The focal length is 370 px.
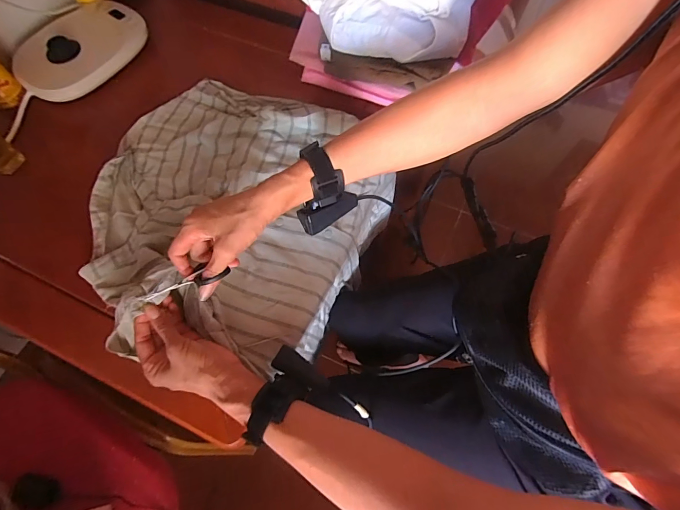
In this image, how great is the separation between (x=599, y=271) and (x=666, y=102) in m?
0.101

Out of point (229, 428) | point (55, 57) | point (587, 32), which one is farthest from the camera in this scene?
point (55, 57)

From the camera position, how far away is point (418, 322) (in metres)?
0.543

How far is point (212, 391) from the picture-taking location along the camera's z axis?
376 mm

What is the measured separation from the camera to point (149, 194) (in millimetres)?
532

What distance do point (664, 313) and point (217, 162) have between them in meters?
0.530

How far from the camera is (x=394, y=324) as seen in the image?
0.544 metres

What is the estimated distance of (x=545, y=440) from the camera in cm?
35.8

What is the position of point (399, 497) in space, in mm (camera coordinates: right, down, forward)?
(47, 193, 290)

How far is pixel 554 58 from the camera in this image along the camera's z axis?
0.290 m

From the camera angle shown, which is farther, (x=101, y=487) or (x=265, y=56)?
(x=265, y=56)

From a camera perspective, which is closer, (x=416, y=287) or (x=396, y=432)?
(x=396, y=432)

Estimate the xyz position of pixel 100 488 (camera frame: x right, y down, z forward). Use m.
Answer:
(-0.344, 0.335, 0.503)

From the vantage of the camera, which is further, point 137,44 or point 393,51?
point 137,44

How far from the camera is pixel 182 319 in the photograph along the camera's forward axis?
1.466ft

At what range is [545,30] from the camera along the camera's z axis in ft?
0.947

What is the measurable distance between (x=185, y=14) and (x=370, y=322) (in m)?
0.642

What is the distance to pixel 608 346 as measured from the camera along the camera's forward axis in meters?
0.238

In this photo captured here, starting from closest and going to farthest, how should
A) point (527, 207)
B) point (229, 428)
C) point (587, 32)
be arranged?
point (587, 32)
point (229, 428)
point (527, 207)

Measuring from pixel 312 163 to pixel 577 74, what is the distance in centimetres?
23.0

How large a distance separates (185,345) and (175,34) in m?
0.572

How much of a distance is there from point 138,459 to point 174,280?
0.970ft

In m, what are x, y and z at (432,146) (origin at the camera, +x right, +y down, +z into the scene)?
(0.097, -0.115, 0.402)
